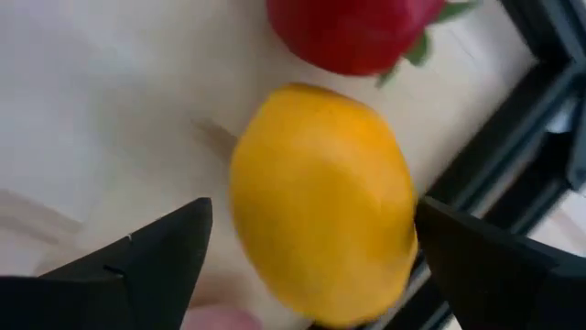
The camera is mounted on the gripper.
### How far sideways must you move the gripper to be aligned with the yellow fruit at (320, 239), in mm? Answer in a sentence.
The horizontal offset in the image from the tool tip to the yellow fruit at (320, 239) is 1 mm to the left.

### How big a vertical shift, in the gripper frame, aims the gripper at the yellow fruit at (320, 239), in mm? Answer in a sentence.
To bring the jaws onto the yellow fruit at (320, 239) vertically in the wrist view, the gripper should travel 5 mm down.

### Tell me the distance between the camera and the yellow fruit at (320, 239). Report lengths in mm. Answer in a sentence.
The range from the camera to the yellow fruit at (320, 239) is 104 mm.

